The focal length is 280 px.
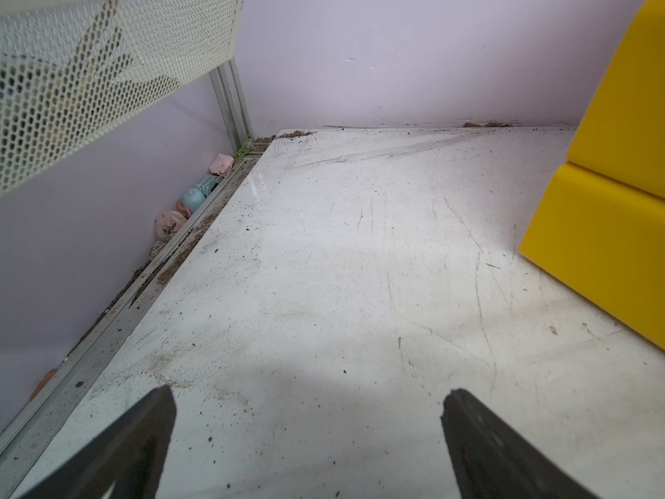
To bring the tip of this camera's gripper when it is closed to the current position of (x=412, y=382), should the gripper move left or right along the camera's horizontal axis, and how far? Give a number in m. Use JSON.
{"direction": "right", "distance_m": 0.055}

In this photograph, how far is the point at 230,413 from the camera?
0.556 feet

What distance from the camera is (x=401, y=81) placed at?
14.86 inches

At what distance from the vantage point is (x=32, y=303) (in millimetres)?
223

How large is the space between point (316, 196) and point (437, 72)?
21.9 cm

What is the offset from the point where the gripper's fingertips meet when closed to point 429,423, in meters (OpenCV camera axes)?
(0.060, 0.040, 0.064)

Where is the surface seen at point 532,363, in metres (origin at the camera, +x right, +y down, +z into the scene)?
(0.118, 0.063, 0.178)

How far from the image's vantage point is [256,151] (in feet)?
1.446

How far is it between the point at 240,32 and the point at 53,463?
465 mm

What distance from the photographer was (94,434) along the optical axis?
0.166m

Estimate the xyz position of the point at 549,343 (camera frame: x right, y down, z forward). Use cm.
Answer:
(13.3, 5.4, 18.5)

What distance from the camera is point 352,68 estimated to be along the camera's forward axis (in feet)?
1.249

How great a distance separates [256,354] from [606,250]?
0.223 metres

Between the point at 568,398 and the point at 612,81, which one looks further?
the point at 568,398

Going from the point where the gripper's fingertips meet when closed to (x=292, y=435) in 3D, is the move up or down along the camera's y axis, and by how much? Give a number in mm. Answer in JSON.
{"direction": "down", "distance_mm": 50}

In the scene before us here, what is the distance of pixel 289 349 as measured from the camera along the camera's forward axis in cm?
19.5

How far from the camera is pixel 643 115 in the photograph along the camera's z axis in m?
0.137

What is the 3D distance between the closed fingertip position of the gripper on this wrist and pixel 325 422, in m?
0.081

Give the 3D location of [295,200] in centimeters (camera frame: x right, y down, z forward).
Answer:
(-4.3, -5.2, 31.3)

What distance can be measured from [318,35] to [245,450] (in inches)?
16.70

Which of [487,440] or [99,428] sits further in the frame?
[99,428]

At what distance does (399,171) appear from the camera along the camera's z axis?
33.1 centimetres

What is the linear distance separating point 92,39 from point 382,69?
0.335m

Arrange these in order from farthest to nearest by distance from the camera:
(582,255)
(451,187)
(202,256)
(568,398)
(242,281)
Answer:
1. (451,187)
2. (202,256)
3. (242,281)
4. (582,255)
5. (568,398)

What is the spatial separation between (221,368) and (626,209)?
250 millimetres

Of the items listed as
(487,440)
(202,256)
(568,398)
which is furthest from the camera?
(202,256)

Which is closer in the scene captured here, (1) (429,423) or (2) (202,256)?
(1) (429,423)
